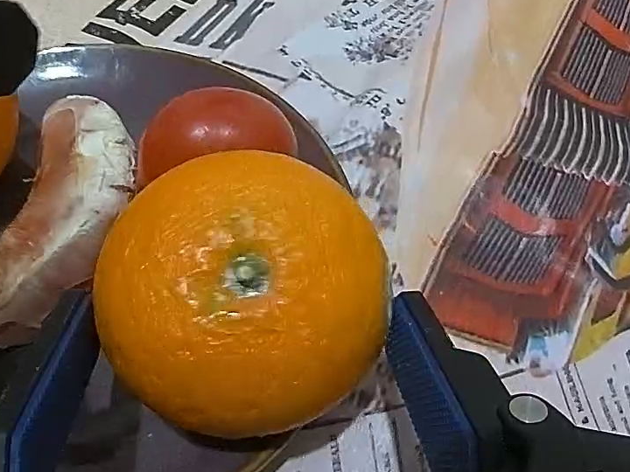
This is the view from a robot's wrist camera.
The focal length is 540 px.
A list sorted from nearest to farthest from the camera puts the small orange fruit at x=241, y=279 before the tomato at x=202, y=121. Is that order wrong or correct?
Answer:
Correct
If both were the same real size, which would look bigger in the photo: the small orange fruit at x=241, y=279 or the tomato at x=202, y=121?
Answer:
The small orange fruit
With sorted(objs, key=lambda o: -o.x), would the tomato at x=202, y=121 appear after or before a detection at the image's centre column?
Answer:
After
